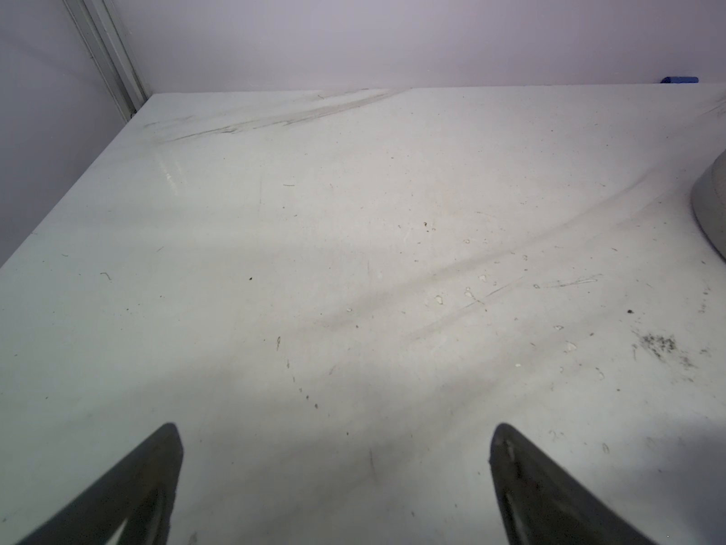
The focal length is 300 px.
The camera is separated from the spot at column 516, row 151 by 0.29 meters.
The distance from the camera to the spot at column 316, row 208 comes out to 0.24 meters.
Taking depth into account, the spot at column 207, row 362 and the spot at column 555, row 108 are 0.40 meters apart.
The camera sees the spot at column 515, row 468 at a depth of 0.09 meters.
The range from the camera to the spot at column 555, row 108 is 0.34 meters.
From the viewpoint of this photo, the spot at column 207, row 362 is 0.16 meters away.
Seen from the camera, the spot at column 239, row 419 lies at a depth of 0.14 meters.
